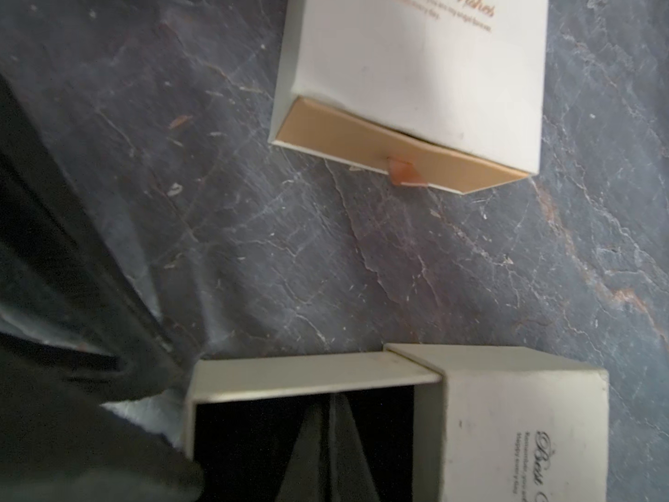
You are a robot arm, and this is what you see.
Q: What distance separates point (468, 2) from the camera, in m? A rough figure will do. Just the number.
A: 0.11
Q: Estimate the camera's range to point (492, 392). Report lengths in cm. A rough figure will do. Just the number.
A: 10
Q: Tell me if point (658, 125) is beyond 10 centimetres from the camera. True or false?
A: true
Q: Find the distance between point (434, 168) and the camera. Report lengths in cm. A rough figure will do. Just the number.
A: 12
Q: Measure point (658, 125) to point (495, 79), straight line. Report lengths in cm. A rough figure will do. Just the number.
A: 19
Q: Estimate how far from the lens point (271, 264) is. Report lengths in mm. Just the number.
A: 111
